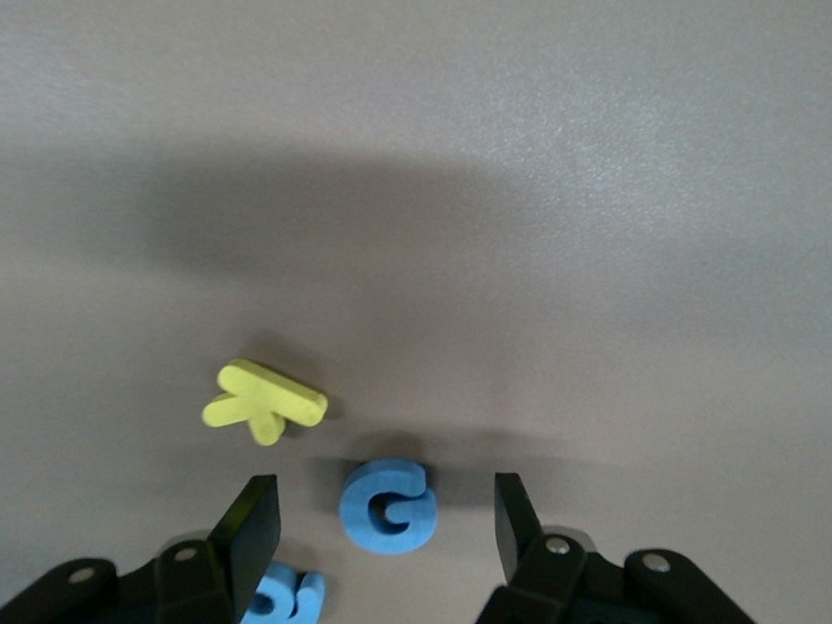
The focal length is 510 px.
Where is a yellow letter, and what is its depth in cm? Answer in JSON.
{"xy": [263, 402], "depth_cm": 15.3}
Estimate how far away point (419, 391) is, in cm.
15.8
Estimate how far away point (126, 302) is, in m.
0.153
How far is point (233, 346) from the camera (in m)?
0.156
